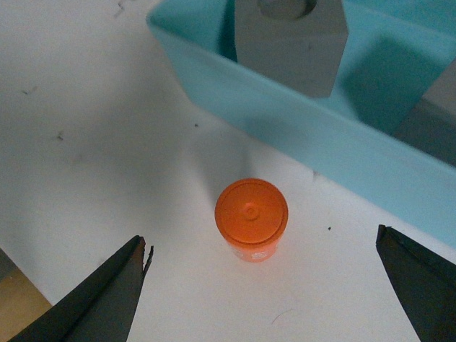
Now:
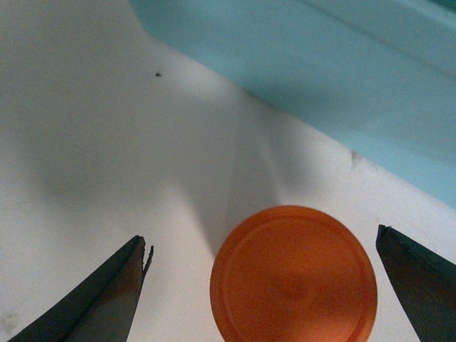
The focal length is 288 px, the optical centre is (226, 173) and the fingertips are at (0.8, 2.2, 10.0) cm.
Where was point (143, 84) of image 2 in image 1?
[187, 131]
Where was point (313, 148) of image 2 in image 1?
[288, 169]
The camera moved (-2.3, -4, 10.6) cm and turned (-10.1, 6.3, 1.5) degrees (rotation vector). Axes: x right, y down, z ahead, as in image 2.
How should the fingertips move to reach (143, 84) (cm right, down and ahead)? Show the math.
In image 1: (187, 131)
Lens distortion: small
Corrected for the turn = (187, 131) rotated by (10.1, -6.3, -1.5) degrees = (150, 77)
Parallax in x = 150 - 143 = 7 px, too small to triangulate
Depth ~ 18.1 cm
Right of the camera = (x - centre x) * depth / focal length = (143 - 226) * 18.1 / 288 = -5.2 cm
Down from the camera = (y - centre y) * depth / focal length = (84 - 173) * 18.1 / 288 = -5.6 cm
From the fingertips = (right, down, depth) - fingertips = (-5.2, -5.6, 18.1) - (0.8, 2.2, 10.0) = (-6.0, -7.8, 8.1) cm
Would the fingertips close on that exact spot? no
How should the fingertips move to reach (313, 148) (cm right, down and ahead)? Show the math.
In image 1: (288, 169)
Lens distortion: small
Corrected for the turn = (288, 169) rotated by (10.1, -6.3, -1.5) degrees = (255, 117)
Parallax in x = 255 - 313 = -58 px
Pixels from centre = 255 - 226 = 29 px
Depth = (focal length * move right - pixels from centre * move ahead) / parallax = (288 * (-2.3) - 29 * 10.6) / (-58) = (-662.4 - 307.4) / (-58) = -969.8 / (-58) = 16.7 cm
Right of the camera = (x - centre x) * depth / focal length = (313 - 226) * 16.7 / 288 = 5.0 cm
Down from the camera = (y - centre y) * depth / focal length = (148 - 173) * 16.7 / 288 = -1.4 cm
From the fingertips = (right, down, depth) - fingertips = (5.0, -1.4, 16.7) - (0.8, 2.2, 10.0) = (4.2, -3.6, 6.7) cm
Would the fingertips close on that exact spot? no
